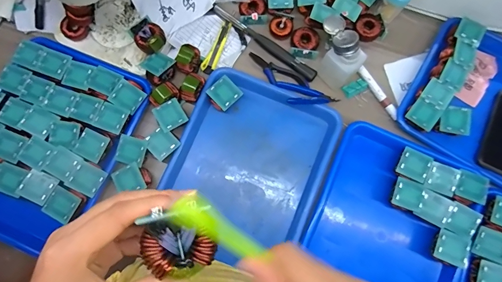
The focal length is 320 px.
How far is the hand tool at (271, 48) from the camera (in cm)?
59.9
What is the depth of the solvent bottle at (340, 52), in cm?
53.7
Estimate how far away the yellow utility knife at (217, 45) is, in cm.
59.2
